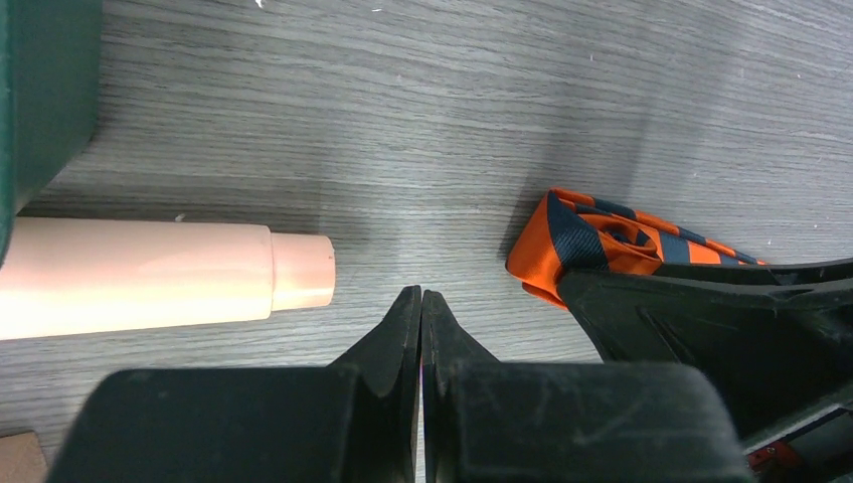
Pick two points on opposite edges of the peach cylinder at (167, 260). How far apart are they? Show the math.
Actual size ≈ 3.1 cm
Endpoints: (167, 222), (167, 326)
Size in pixels = 326 - 222 = 104 px
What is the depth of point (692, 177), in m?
0.229
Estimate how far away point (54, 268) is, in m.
0.109
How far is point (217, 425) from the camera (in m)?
0.031
